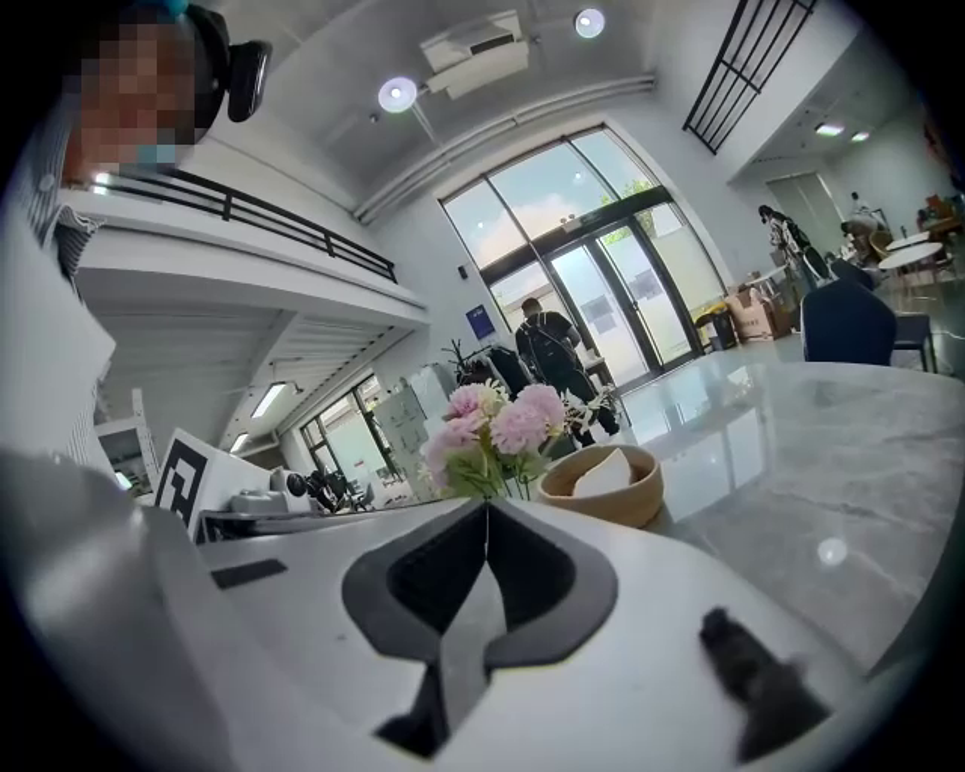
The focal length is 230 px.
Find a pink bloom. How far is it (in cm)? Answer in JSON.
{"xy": [517, 430], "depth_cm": 17.2}
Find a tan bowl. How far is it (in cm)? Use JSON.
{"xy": [635, 505], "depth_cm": 27.1}
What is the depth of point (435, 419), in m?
3.270
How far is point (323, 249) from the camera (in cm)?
224.1
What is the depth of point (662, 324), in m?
3.055
